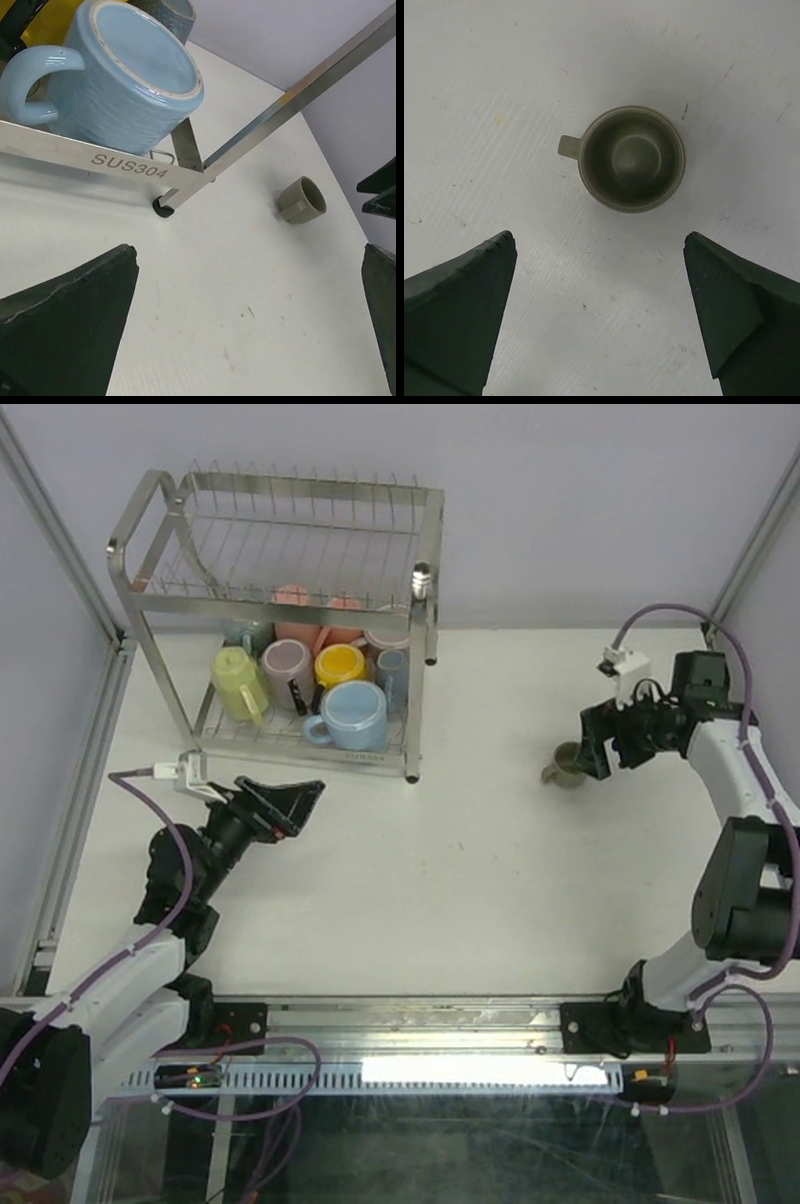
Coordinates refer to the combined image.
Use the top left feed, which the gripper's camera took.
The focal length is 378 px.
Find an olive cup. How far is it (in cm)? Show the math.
Pixel: (302, 201)
Opposite edges: (290, 185), (309, 220)
Size in pixels = √((309 − 290)² + (220 − 185)²) = 40 px
Actual size ≈ 6.1 cm
Distance = focal length × actual size ÷ size in pixels = 378 × 6.1 ÷ 40 = 57.6 cm
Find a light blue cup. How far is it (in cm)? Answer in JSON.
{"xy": [135, 77], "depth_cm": 23.9}
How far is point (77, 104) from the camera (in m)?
0.25
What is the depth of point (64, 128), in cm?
26.7
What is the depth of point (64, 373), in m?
0.09
